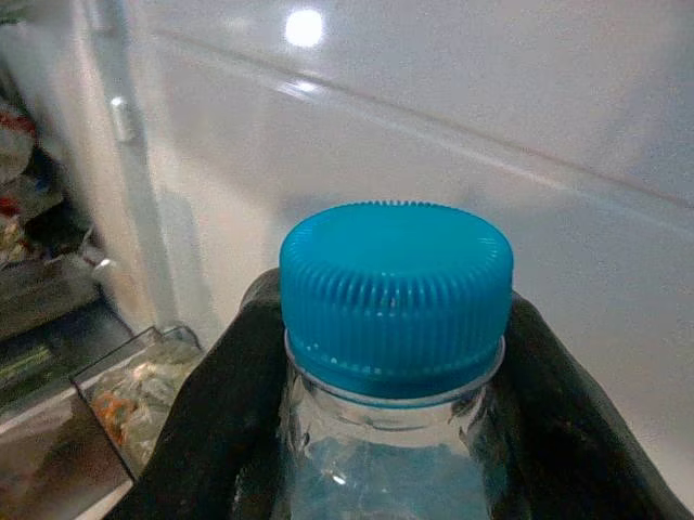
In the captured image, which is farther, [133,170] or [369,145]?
[133,170]

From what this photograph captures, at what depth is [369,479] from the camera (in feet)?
0.21

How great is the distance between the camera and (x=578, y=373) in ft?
0.21

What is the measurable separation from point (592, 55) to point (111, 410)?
0.45 metres

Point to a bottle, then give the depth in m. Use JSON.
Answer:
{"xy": [396, 315], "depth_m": 0.055}

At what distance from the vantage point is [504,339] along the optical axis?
0.233ft

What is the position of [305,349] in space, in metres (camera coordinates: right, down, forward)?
(-0.006, 0.013, 0.062)

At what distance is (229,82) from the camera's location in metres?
0.24

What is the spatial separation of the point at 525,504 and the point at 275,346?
0.142 ft

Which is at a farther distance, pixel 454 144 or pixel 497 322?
pixel 454 144

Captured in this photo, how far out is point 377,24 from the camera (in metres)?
0.16

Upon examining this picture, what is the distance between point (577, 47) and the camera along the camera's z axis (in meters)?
0.12

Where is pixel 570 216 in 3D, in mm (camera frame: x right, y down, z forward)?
(70, -12, 136)

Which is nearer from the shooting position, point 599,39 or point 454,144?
point 599,39

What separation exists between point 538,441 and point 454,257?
0.03 meters

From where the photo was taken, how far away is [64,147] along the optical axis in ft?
1.64

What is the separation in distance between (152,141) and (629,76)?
0.32 metres

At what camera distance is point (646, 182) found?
11.7 cm
